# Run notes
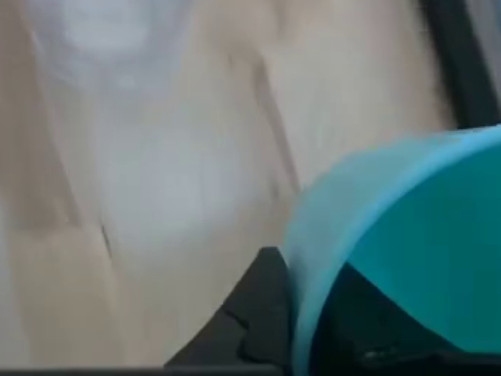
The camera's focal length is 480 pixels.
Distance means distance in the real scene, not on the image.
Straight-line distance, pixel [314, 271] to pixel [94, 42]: 17.6 centimetres.
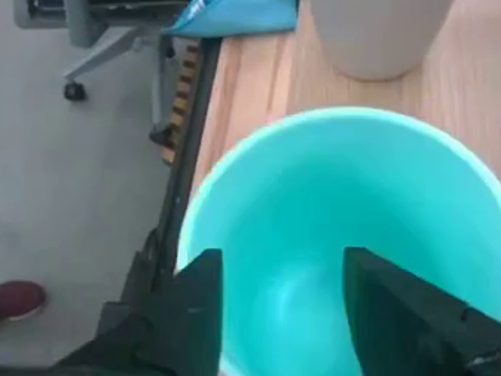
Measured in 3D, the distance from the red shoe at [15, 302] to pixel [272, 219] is 124.6 centimetres.
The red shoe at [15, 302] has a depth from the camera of 121.0 centimetres.
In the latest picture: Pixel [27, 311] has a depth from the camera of 122.3 centimetres.
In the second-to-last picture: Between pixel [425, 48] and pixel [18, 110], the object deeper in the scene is pixel [425, 48].
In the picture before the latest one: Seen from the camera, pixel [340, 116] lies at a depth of 24.4 centimetres.
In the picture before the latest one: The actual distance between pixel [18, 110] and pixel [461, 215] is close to 17.7 centimetres.
